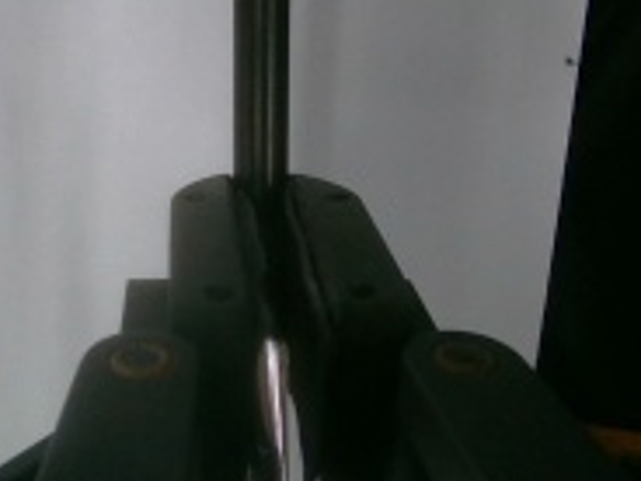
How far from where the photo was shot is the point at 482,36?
177mm

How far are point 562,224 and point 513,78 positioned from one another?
69 millimetres

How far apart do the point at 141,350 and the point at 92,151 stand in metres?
0.100

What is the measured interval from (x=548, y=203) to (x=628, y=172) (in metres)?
0.058

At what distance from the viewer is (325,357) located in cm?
7.9

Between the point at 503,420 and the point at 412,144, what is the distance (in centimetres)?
11.5

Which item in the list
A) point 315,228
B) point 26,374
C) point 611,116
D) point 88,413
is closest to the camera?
point 88,413

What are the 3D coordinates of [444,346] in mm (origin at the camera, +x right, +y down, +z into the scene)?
(11, 10, 75)

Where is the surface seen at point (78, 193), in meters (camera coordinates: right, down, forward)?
(-0.054, -0.010, 0.161)

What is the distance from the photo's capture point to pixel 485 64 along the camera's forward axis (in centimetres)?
17.8

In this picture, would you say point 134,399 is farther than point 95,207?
No

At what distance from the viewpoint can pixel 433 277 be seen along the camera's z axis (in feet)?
0.583

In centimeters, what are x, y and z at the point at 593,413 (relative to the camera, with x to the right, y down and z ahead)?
(7.5, 4.8, 23.3)

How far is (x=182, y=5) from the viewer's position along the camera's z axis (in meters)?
0.164

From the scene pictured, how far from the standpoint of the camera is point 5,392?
0.524 feet

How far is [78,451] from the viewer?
0.058 metres

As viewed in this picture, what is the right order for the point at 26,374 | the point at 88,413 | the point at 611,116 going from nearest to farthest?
the point at 88,413, the point at 26,374, the point at 611,116

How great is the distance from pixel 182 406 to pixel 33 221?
0.359 ft

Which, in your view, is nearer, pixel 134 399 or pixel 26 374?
pixel 134 399

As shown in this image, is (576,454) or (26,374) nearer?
(576,454)

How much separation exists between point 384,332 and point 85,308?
0.334 feet

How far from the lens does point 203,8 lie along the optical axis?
6.50 inches

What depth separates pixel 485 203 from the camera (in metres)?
0.179
